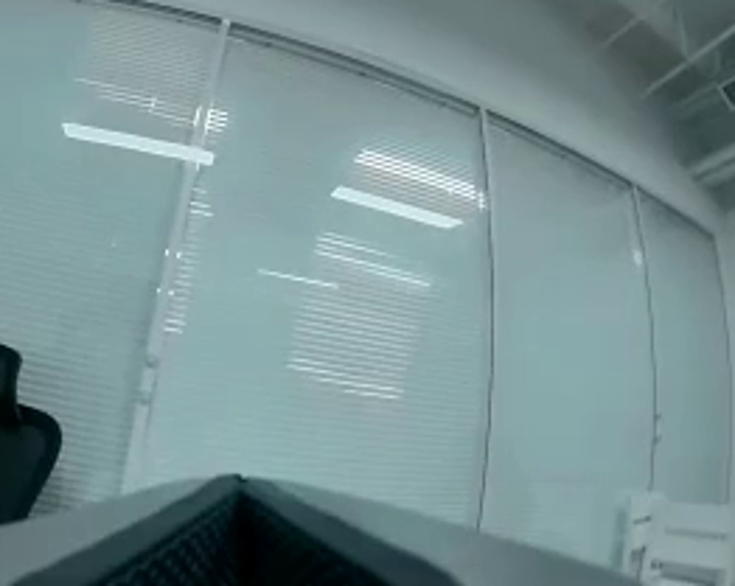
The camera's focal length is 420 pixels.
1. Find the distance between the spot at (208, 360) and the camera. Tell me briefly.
The distance from the camera to the spot at (208, 360) is 1069 millimeters.
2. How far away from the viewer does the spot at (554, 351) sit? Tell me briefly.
The spot at (554, 351) has a depth from the camera of 1673 millimeters.
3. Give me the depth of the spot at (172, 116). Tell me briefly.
The spot at (172, 116) is at a depth of 1146 millimeters.
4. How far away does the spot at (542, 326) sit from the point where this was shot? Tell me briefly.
The spot at (542, 326) lies at roughly 1671 millimeters from the camera.
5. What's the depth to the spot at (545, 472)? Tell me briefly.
From the viewpoint of this photo, the spot at (545, 472) is 1535 millimeters away.
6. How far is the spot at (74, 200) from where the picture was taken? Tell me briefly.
From the viewpoint of this photo, the spot at (74, 200) is 964 millimeters away.
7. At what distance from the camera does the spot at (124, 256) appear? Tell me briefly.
The spot at (124, 256) sits 1008 millimeters from the camera.
